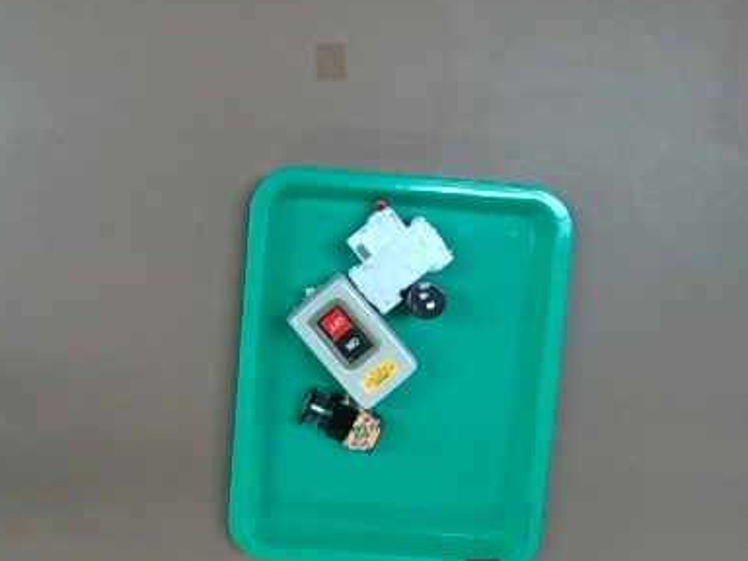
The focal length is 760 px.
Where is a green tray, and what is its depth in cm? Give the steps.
Location: (441, 501)
Opposite edges: (237, 360), (558, 387)
Size in pixels = √((558 - 237)² + (387 - 360)²) = 322 px
Physical size ≈ 26.5 cm
Distance from the camera = focal length · physical size / size in pixels = 760 · 26.5 / 322 = 62.5 cm
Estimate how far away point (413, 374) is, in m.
0.65
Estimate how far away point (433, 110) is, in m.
0.63
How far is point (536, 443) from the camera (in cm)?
62.7
